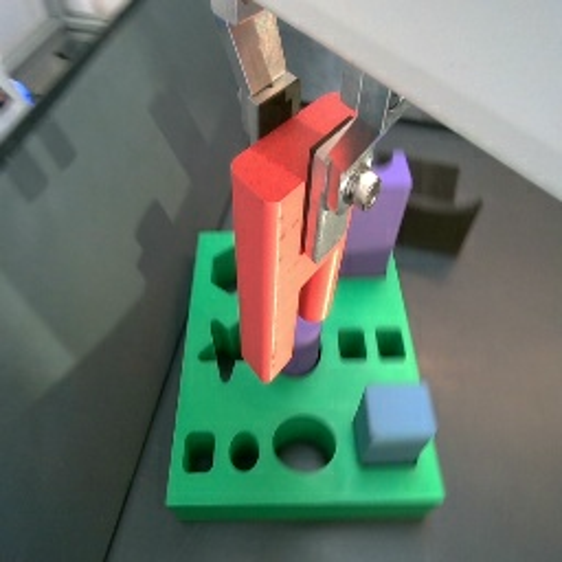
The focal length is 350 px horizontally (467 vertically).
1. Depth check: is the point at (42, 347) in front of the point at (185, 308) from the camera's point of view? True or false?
True.
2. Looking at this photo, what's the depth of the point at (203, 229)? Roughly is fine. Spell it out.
Forty-six centimetres.
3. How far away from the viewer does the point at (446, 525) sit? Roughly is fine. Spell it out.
Thirty-two centimetres.
